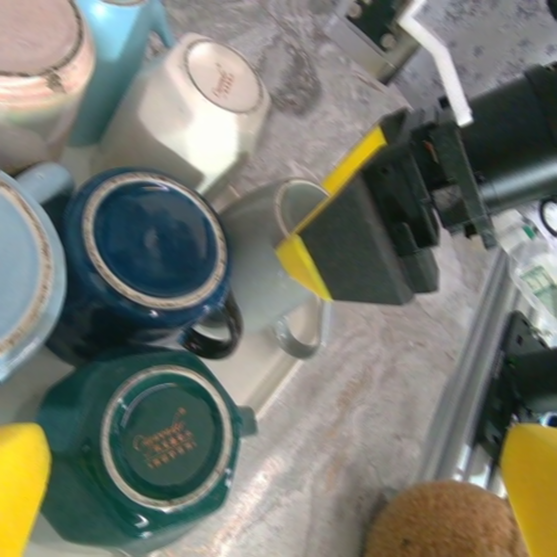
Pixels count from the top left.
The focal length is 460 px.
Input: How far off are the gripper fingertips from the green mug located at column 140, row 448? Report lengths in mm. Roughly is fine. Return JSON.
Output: {"estimate_mm": 71}
